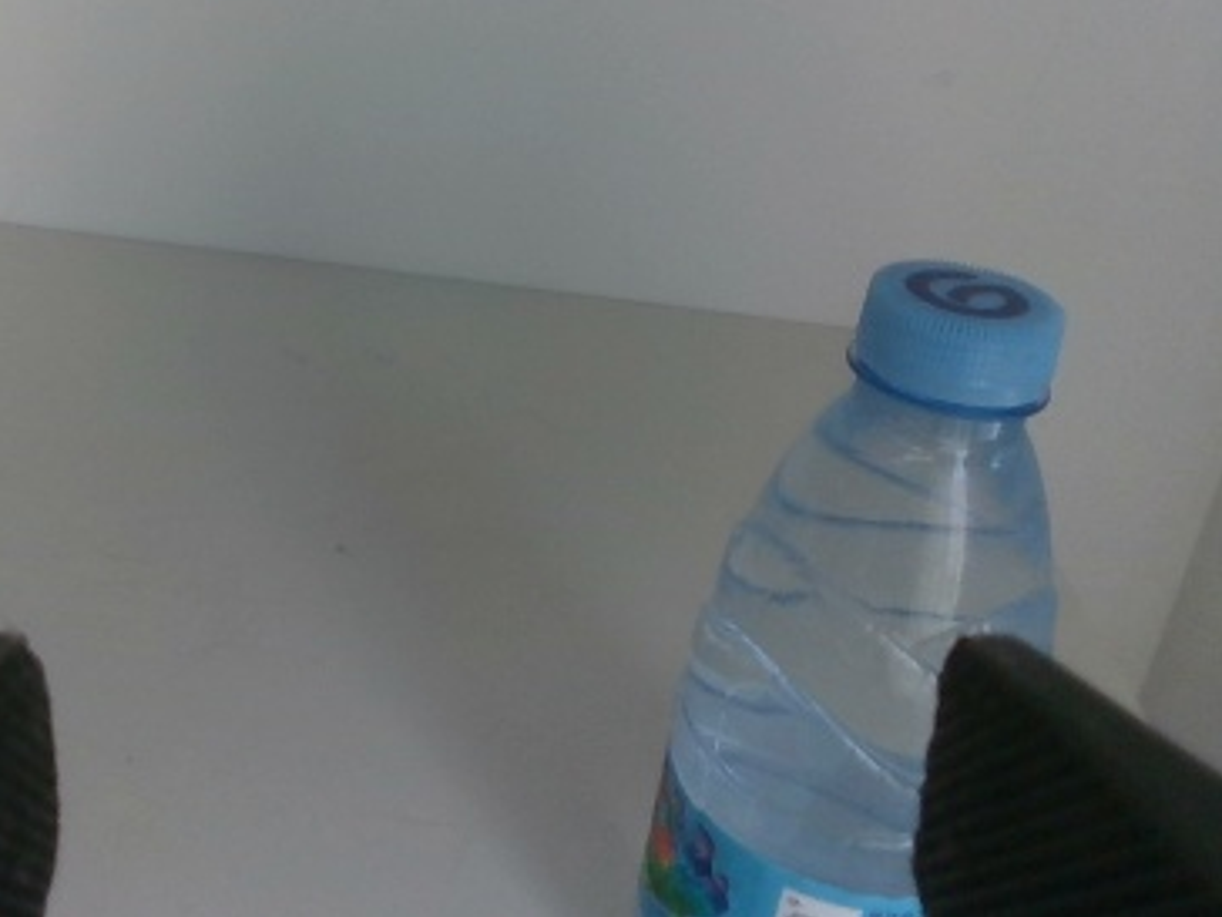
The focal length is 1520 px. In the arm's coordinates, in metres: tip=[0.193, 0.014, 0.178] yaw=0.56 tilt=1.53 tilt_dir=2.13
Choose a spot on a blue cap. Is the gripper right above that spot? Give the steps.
Blue cap: at (961, 327)
Spot straight below the gripper: below the picture
Offset right in the picture ≈ 0.077 m
Offset up in the picture ≈ 0.119 m
Picture right, in the arm's axes = (cos(yaw), sin(yaw)) = (cos(0.56), sin(0.56)) = (0.847, 0.531)
Picture up, in the arm's axes = (-sin(yaw), cos(yaw)) = (-0.531, 0.847)
Move = offset right × picture right + offset up × picture up = 0.077 × (0.847, 0.531) + 0.119 × (-0.531, 0.847) = (0.002, 0.142) m
Goal = tip + move = (0.193, 0.014) + (0.002, 0.142) = (0.195, 0.156) m
Distance to move = √(0.002² + 0.142²) = 0.142 m
Lined up (within 0.02 m)? 0.142 ≥ 0.02, so no
